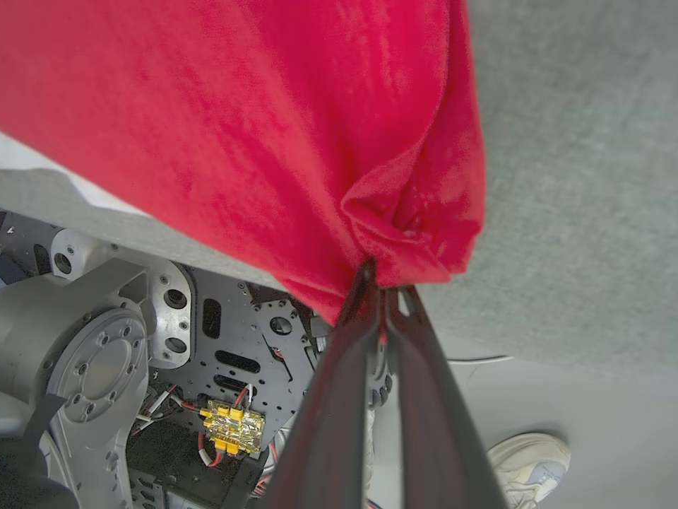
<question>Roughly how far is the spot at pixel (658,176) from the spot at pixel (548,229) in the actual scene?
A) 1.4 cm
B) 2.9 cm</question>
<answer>B) 2.9 cm</answer>
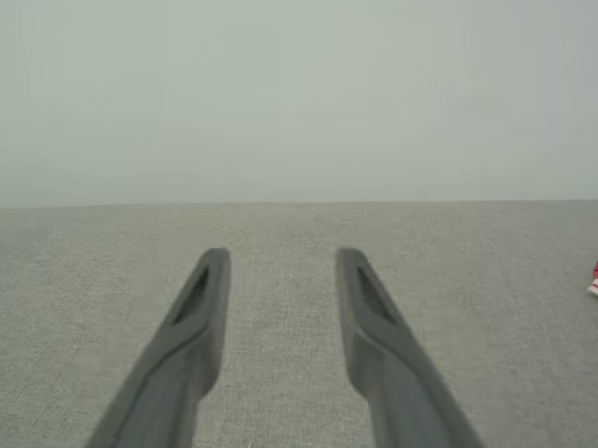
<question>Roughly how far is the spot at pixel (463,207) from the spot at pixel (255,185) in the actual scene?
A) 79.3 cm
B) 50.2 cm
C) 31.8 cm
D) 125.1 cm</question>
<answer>C) 31.8 cm</answer>
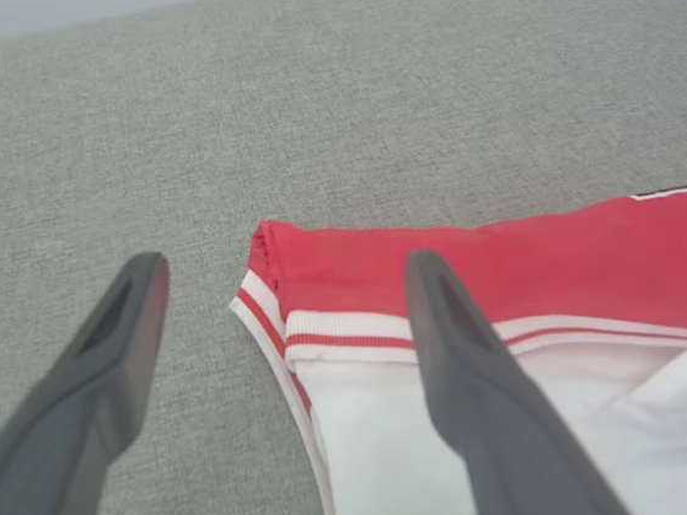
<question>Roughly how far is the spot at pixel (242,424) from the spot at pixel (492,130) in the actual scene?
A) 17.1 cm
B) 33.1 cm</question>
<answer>A) 17.1 cm</answer>
